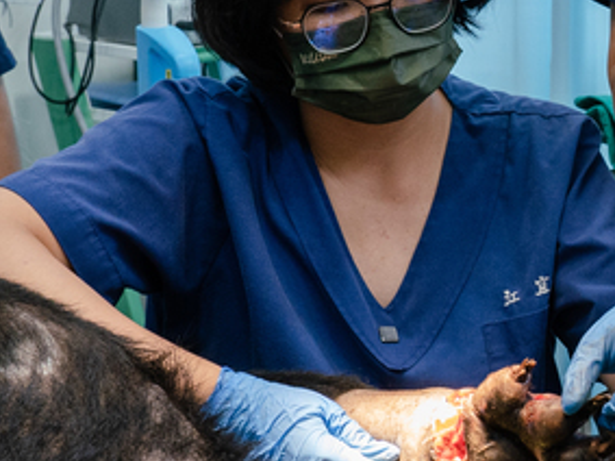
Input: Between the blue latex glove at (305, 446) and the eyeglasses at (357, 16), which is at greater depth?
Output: The more distant is the eyeglasses.
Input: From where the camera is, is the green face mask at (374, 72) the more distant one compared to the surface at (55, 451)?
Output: Yes.
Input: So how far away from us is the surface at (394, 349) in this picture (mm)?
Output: Its depth is about 1625 mm.
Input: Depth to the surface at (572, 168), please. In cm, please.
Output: The camera is 174.9 cm from the surface at (572, 168).
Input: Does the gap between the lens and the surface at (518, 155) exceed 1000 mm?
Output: Yes.
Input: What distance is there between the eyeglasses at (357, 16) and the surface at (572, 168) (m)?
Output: They're about 0.236 m apart.
